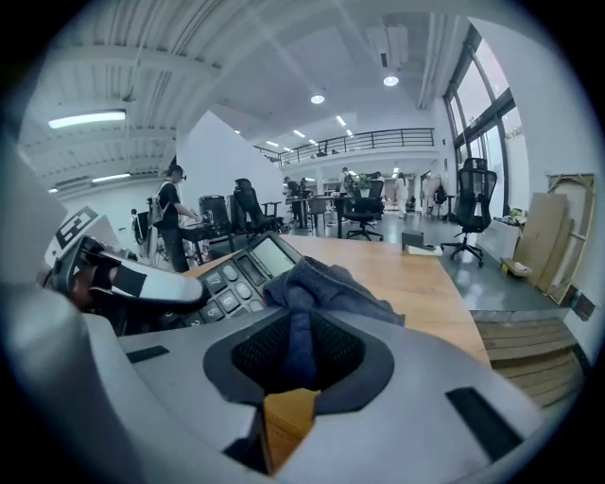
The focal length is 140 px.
The vector from the calculator at (237, 279) to the surface at (212, 123) has a length of 4.50 m.
Comparing the surface at (381, 191) with the calculator at (237, 279), the nearer to the camera is the calculator at (237, 279).
The range from the camera to the surface at (345, 259) is 0.61 m.
The straight-line distance between the surface at (381, 191) and the surface at (262, 225) is 2.03 m.
From the lens, the surface at (262, 225) is about 2.24 m away.
